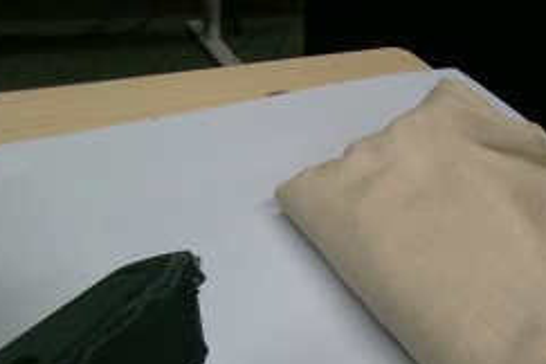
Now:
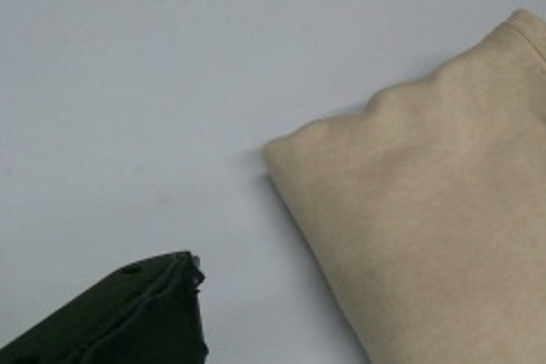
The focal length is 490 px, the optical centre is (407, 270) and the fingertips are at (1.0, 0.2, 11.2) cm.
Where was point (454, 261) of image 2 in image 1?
[421, 231]
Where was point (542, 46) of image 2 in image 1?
[461, 95]
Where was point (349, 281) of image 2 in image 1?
[347, 257]
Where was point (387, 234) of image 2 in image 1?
[369, 220]
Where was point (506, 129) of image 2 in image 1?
[449, 152]
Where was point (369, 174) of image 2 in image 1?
[351, 189]
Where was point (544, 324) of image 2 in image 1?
[503, 268]
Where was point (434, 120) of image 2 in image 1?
[393, 152]
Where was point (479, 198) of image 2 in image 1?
[435, 194]
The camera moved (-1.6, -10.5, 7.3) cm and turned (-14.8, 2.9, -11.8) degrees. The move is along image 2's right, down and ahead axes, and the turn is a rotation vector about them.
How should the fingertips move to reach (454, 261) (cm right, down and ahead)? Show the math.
Match in image 1: (421, 231)
Lens distortion: small
Without the rotation = (421, 231) rotated by (14.8, -2.9, 11.8) degrees = (418, 100)
Disparity in y = 100 - 261 = -161 px
Pixels from centre = 100 - 270 = -170 px
Depth = (focal length * move down - pixels from centre * move ahead) / disparity = (490 * (-10.5) - (-170) * 7.3) / (-161) = (-5145 - (-1241)) / (-161) = -3904 / (-161) = 24.2 cm
Right of the camera = (x - centre x) * depth / focal length = (454 - 407) * 24.2 / 490 = 2.3 cm
Down from the camera = (y - centre y) * depth / focal length = (261 - 270) * 24.2 / 490 = -0.4 cm
Offset = (right, down, depth) - fingertips = (2.3, -0.4, 24.2) - (1.0, 0.2, 11.2) = (1.3, -0.6, 13.0) cm
Would the fingertips close on that exact spot? no
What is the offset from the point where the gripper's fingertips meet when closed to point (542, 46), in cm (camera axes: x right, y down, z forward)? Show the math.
Match in image 1: (461, 95)
Lens distortion: small
Without the rotation = (461, 95) rotated by (14.8, -2.9, 11.8) degrees = (495, -48)
Disparity in y = -48 - 46 = -94 px
Pixels from centre = -48 - 270 = -318 px
Depth = (focal length * move down - pixels from centre * move ahead) / disparity = (490 * (-10.5) - (-318) * 7.3) / (-94) = (-5145 - (-2321.4)) / (-94) = -2823.6 / (-94) = 30.0 cm
Right of the camera ≈ 8.4 cm
Down from the camera ≈ -13.8 cm
Offset = (right, down, depth) - fingertips = (8.4, -13.8, 30.0) - (1.0, 0.2, 11.2) = (7.4, -14.0, 18.8) cm
Would the fingertips close on that exact spot? no
